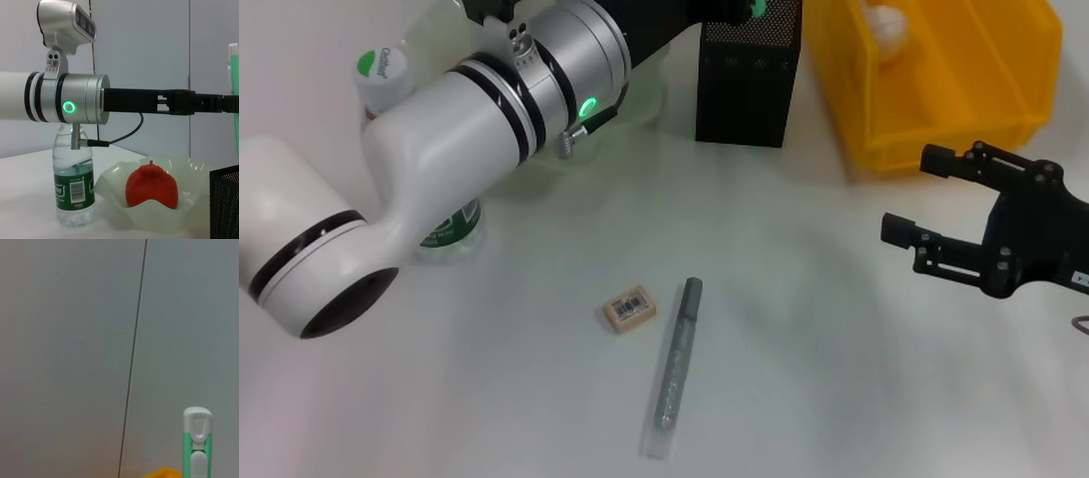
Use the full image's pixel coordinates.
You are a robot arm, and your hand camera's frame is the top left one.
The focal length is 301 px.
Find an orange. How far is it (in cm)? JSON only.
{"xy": [151, 185], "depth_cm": 47.4}
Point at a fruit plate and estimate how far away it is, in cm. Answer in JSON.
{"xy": [113, 185], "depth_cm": 51.9}
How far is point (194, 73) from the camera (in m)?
0.633
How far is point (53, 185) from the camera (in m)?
0.624
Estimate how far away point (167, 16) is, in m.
0.674
